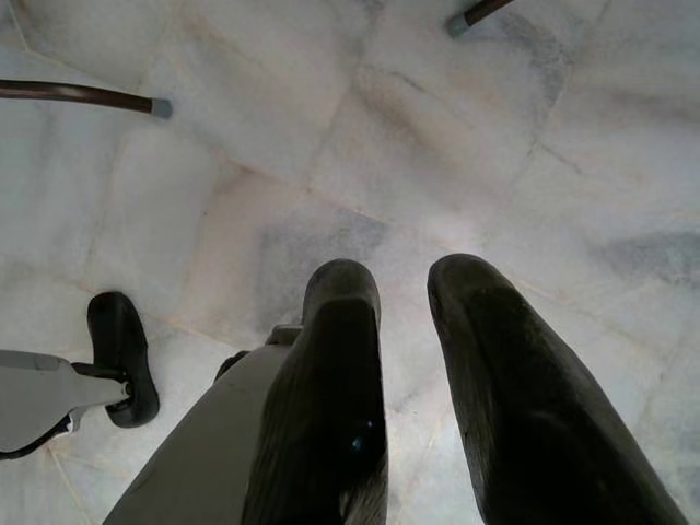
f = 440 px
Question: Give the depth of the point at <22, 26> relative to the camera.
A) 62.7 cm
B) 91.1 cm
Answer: A

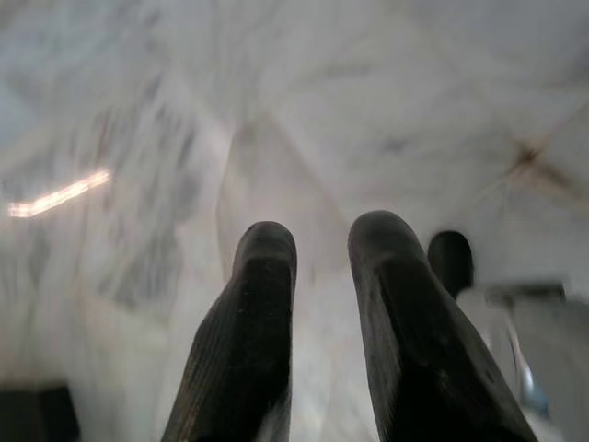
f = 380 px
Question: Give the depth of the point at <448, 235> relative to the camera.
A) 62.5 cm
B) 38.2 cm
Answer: A

